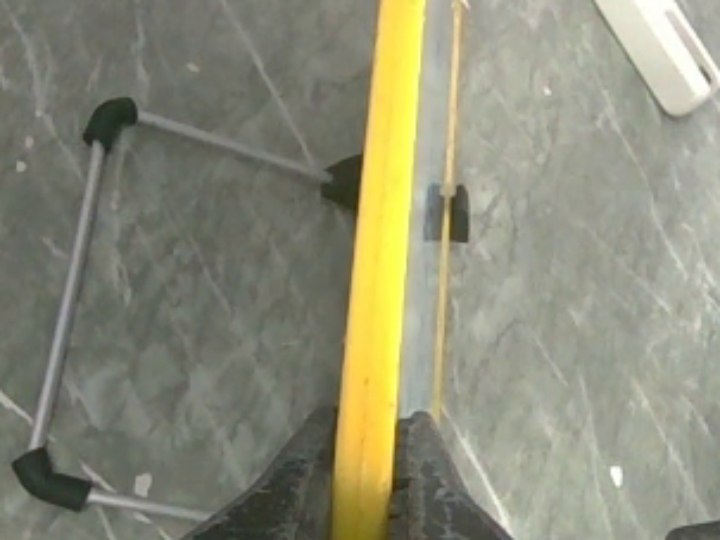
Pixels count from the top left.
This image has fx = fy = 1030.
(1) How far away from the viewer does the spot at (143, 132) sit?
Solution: I'd say 40.7 centimeters.
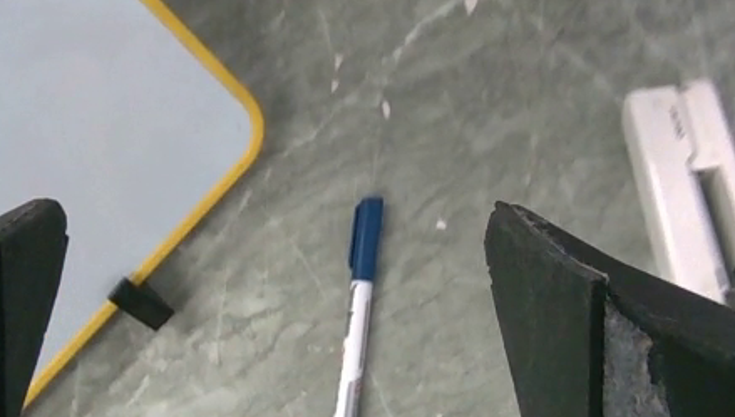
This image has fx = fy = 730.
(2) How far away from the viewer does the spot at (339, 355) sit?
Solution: I'd say 35.2 centimeters.
